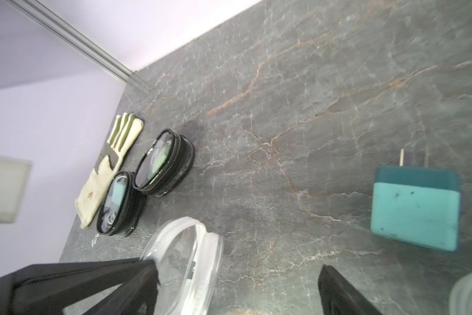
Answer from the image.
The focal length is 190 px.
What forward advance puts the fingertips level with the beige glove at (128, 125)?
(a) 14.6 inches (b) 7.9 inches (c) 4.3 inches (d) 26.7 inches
a
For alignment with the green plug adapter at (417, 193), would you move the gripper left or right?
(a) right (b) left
a
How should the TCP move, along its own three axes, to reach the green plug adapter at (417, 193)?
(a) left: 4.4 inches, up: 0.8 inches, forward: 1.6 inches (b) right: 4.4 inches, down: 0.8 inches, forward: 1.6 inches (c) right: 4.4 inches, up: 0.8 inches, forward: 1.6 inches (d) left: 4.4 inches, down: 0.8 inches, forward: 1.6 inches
c
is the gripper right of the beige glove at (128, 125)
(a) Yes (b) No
a
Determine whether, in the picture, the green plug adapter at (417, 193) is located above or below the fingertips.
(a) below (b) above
b
